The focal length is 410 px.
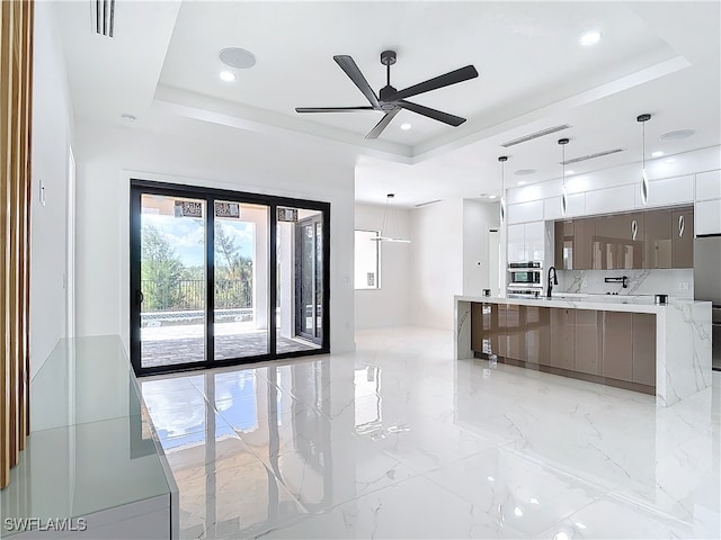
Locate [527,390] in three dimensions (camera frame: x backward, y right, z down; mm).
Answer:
(-4375, 1798, 1302)

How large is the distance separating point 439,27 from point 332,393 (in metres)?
3.53

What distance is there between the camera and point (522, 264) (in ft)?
25.5

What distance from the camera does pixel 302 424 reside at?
340cm

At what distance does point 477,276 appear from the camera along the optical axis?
376 inches

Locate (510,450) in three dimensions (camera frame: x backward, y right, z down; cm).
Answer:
(-286, 106, 127)

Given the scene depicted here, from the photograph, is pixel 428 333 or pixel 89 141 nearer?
pixel 89 141

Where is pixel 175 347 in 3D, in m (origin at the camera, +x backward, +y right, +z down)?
(-5.32, -2.42, 1.01)

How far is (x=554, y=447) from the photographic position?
9.58 ft

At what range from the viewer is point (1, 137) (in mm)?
1056

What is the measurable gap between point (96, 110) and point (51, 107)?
2.19m

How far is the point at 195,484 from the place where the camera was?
2.42 meters

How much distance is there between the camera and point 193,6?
294cm

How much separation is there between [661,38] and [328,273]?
474cm

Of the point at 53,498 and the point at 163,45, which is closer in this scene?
the point at 53,498

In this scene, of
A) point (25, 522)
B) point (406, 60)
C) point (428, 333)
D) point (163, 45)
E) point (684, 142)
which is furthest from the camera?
point (428, 333)

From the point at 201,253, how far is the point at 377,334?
14.7 ft

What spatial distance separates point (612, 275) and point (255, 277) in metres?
5.90

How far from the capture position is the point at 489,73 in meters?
3.92

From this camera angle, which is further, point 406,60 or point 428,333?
point 428,333

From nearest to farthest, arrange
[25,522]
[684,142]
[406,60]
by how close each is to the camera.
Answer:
[25,522] < [406,60] < [684,142]

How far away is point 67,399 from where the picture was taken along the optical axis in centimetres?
162

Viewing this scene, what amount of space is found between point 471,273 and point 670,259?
4034 mm
